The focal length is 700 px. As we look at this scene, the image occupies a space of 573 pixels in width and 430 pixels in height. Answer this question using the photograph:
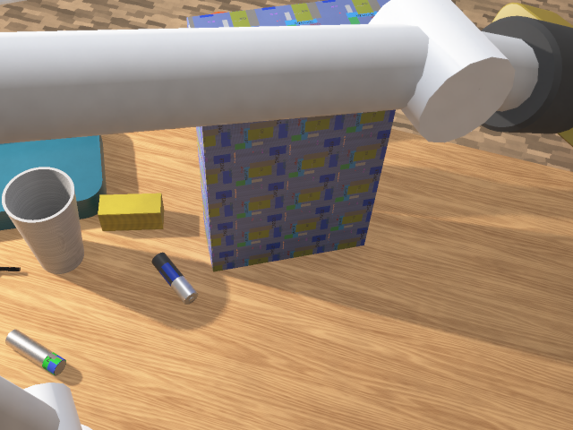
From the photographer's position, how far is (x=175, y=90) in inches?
11.90

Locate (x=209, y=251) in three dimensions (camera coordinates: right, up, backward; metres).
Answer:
(-0.088, -0.041, -0.797)

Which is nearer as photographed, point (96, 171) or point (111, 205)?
point (111, 205)

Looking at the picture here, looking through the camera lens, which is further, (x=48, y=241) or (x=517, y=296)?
(x=517, y=296)

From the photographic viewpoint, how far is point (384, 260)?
2.641ft

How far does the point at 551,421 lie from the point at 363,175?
30.5 cm

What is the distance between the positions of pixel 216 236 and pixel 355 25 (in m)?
0.403

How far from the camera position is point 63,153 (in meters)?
0.876

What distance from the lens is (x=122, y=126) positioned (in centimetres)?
30.4

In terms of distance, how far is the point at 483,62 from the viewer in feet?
1.162

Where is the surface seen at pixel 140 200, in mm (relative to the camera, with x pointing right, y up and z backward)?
(-167, 17, -800)

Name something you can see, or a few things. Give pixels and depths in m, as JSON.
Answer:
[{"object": "block", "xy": [131, 211], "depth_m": 0.790}, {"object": "cup", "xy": [40, 202], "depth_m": 0.752}, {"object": "battery", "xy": [175, 278], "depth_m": 0.757}]

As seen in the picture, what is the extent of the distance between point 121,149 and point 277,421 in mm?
403

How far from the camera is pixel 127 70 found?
0.956 feet

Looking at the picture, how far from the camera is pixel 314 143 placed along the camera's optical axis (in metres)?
0.651

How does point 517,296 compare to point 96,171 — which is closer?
point 517,296

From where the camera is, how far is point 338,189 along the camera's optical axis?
717 millimetres

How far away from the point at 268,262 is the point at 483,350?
9.84 inches
